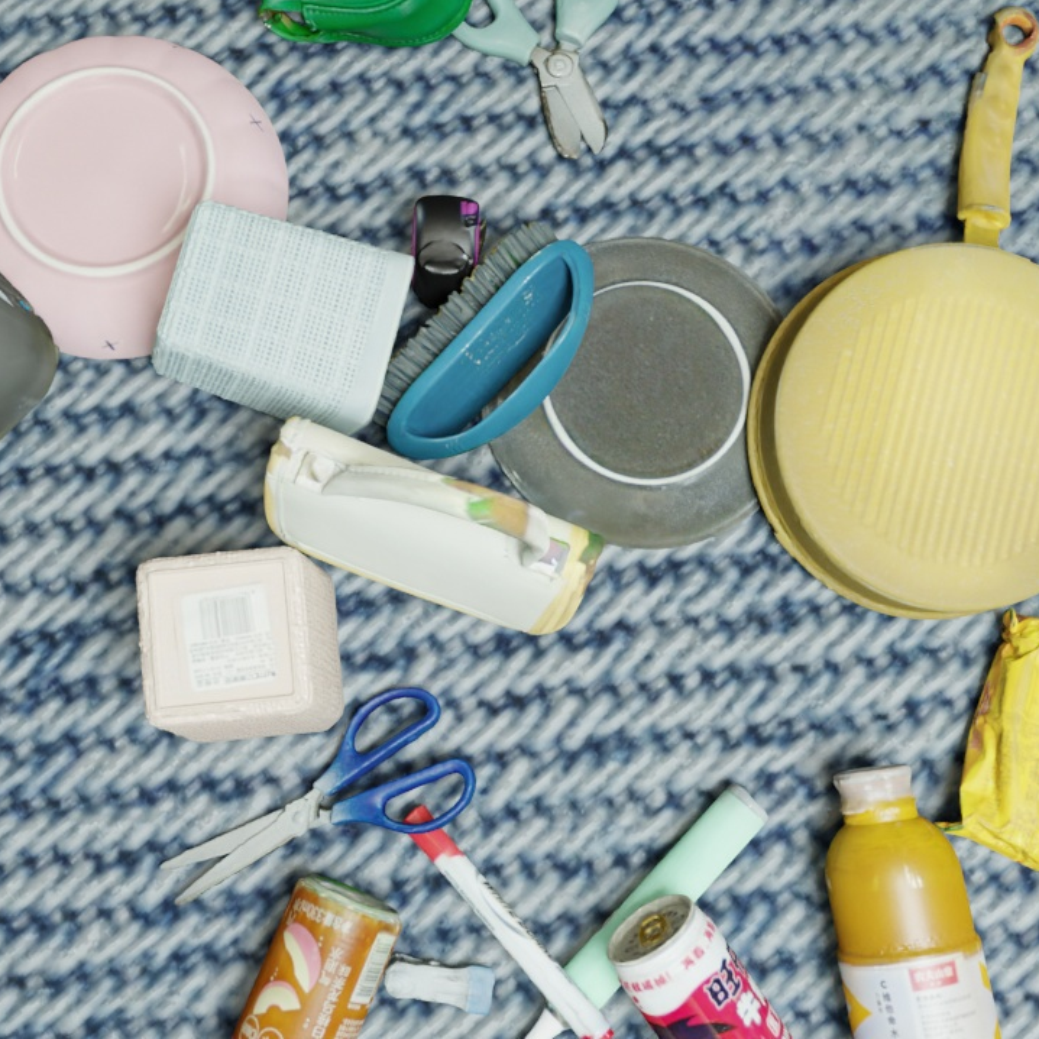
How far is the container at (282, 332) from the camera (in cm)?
68.1
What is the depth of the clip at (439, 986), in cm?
67.3
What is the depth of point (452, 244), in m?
0.698
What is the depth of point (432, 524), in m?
0.601
